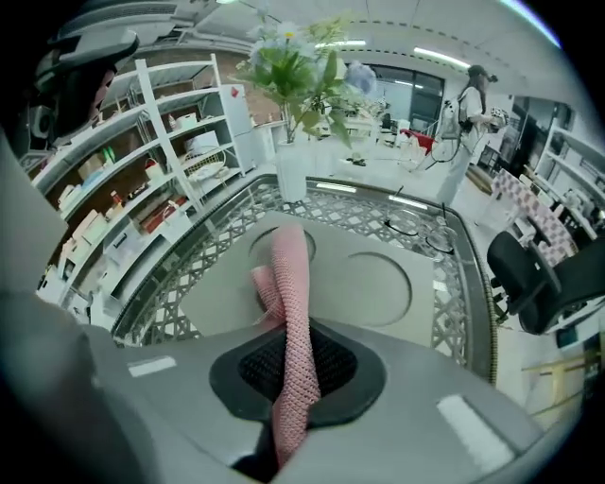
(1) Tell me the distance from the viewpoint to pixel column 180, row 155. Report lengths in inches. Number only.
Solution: 60.9
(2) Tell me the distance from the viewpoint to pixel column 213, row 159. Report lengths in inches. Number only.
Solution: 71.2
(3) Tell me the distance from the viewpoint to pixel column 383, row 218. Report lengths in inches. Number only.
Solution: 10.9
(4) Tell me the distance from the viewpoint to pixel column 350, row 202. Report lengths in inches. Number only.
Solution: 12.7
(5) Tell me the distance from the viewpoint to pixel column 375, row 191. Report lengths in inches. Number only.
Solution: 13.0
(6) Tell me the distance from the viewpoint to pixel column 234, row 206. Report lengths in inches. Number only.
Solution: 14.7
